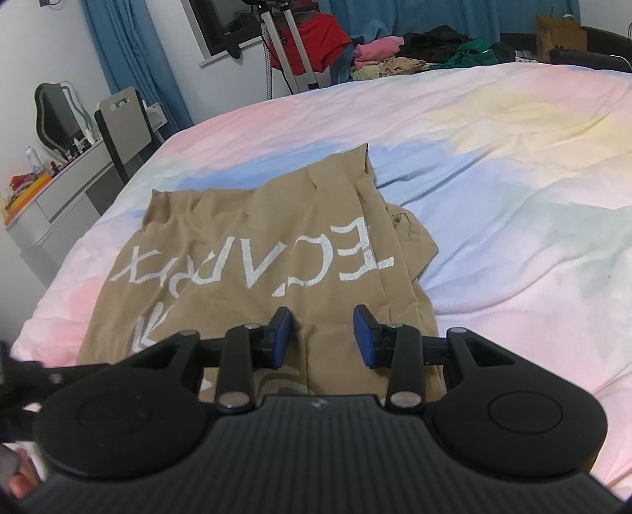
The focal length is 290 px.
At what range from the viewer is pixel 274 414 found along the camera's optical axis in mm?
53

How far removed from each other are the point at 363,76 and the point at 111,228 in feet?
3.957

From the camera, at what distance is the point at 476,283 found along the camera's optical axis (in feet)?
0.561

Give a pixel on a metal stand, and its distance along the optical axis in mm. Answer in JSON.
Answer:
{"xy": [277, 43], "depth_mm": 927}

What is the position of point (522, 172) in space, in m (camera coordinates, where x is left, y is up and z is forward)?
(-0.198, 0.071, 0.231)

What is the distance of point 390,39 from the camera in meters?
1.149

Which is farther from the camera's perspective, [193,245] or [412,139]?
[412,139]

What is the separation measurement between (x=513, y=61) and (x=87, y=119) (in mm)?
2302

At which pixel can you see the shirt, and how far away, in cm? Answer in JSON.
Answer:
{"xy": [245, 253], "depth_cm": 18.6}

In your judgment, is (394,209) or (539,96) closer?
(394,209)

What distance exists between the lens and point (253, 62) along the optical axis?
4.828ft

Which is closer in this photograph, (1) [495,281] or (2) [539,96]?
(1) [495,281]

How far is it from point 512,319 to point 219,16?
2.068 m

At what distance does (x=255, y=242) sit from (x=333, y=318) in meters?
0.080

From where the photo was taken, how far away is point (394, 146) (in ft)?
1.047

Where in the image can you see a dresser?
(59,189)

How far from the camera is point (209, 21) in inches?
53.83

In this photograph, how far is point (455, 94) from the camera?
1.303 feet

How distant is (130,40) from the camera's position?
1.233m

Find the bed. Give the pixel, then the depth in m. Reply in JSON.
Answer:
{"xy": [513, 197], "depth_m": 0.213}

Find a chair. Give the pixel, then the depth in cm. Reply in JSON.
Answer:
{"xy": [122, 122], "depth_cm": 109.8}

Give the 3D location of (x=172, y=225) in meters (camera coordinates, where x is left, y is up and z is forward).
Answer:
(0.142, 0.019, 0.256)
